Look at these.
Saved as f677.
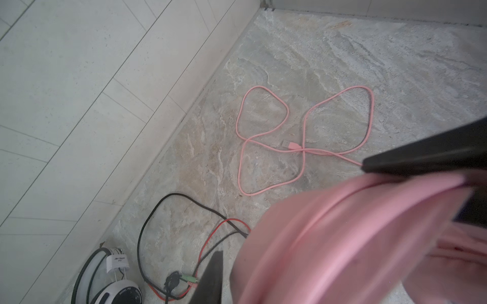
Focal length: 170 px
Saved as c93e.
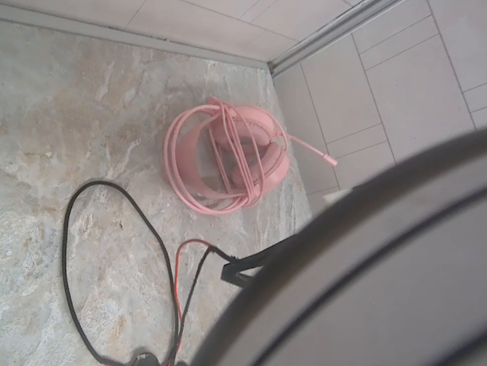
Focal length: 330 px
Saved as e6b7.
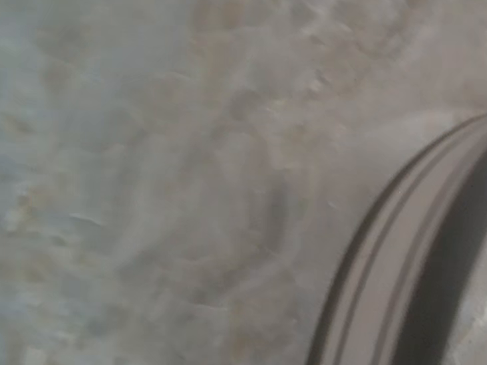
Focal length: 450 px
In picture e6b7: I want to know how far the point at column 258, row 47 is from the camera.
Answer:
108 millimetres
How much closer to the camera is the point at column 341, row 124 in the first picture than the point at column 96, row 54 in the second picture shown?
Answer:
101 millimetres
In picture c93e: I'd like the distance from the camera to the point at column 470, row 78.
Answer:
729 millimetres
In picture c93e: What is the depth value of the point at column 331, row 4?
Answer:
748 millimetres
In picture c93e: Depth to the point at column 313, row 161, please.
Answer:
907 millimetres
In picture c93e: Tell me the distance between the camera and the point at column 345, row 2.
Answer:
763 millimetres
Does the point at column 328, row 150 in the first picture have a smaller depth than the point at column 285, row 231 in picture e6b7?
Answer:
no
